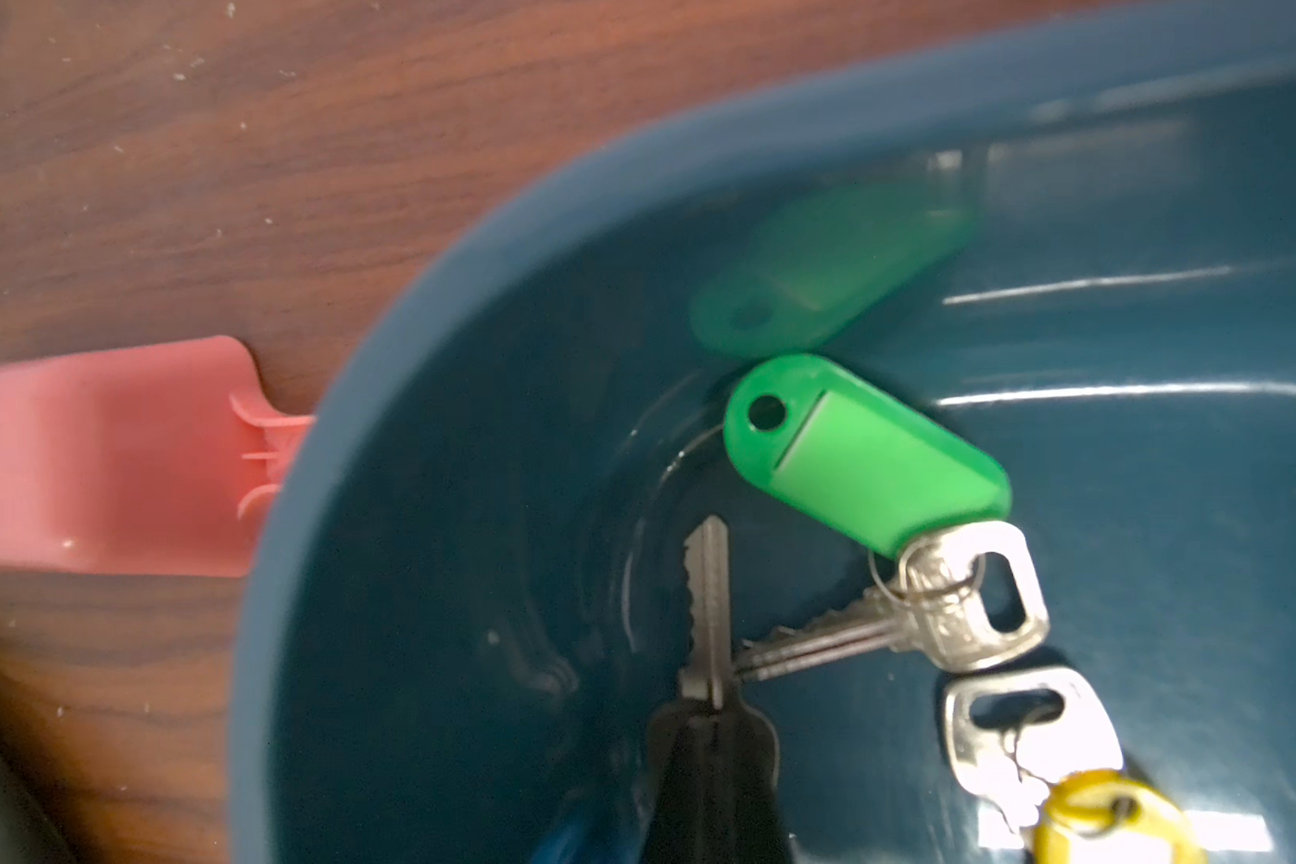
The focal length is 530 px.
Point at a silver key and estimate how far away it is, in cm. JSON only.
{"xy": [929, 616], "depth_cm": 8.8}
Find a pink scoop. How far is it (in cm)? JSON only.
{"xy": [116, 461], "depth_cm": 10.2}
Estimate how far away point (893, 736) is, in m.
0.094
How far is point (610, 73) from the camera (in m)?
0.103
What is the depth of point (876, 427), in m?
0.083
